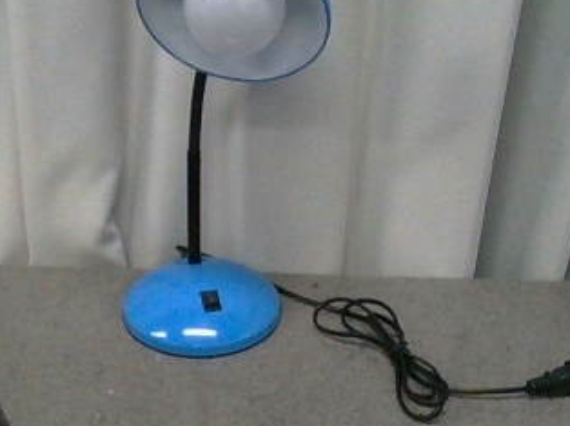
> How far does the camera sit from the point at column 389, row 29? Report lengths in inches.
25.0 in from the camera.
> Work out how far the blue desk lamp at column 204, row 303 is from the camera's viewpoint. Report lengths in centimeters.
Its depth is about 60.3 cm.
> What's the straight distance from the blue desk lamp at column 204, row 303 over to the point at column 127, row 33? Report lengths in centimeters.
That's roughly 24.2 cm.
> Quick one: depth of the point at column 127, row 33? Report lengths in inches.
The point at column 127, row 33 sits about 24.8 in away.
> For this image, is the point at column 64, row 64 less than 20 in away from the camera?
Nope.
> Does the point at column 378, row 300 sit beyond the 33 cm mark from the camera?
Yep.
